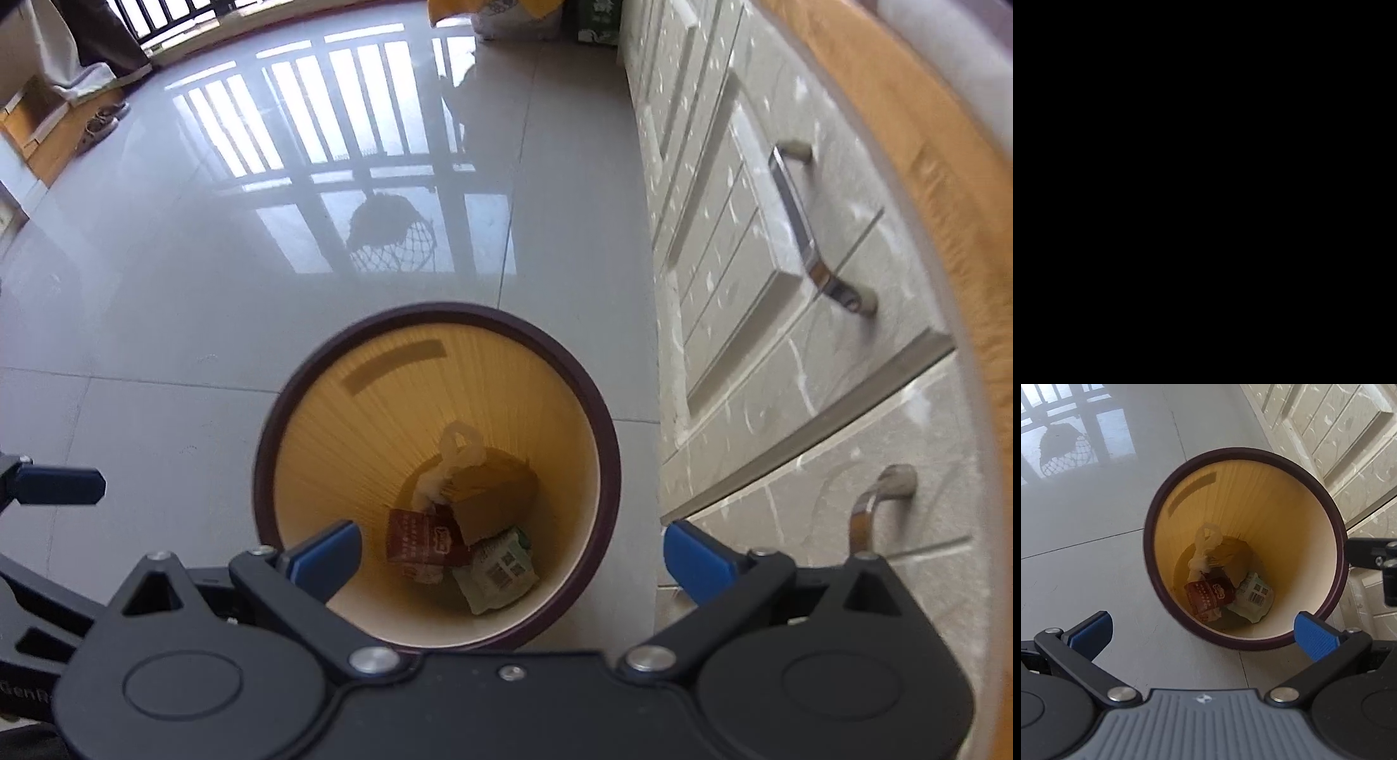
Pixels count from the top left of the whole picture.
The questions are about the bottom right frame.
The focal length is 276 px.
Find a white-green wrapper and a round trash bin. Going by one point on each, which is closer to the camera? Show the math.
White-green wrapper: pixel (1253, 594), depth ≈ 49.4 cm
Round trash bin: pixel (1338, 539), depth ≈ 32.1 cm
Depths: 32.1 < 49.4
Closer: round trash bin
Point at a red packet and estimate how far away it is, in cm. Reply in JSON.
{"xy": [1209, 595], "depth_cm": 47.6}
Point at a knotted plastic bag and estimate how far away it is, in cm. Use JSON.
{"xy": [1205, 547], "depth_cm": 52.3}
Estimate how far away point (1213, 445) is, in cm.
65.6
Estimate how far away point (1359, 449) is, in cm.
34.0
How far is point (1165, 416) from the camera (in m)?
0.675
